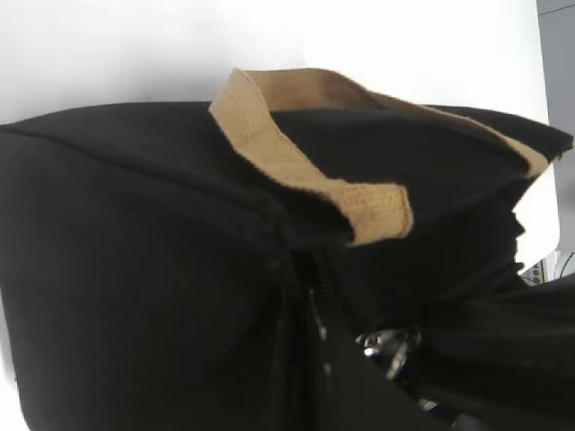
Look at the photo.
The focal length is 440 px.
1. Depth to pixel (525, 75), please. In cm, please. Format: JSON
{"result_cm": 55.2}
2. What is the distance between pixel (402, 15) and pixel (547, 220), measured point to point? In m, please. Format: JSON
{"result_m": 0.461}
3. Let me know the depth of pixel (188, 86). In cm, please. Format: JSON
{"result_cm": 31.0}
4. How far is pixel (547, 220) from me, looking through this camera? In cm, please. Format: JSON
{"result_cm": 70.6}
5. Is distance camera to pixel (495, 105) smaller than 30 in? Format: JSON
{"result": true}
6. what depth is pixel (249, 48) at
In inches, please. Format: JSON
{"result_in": 13.2}
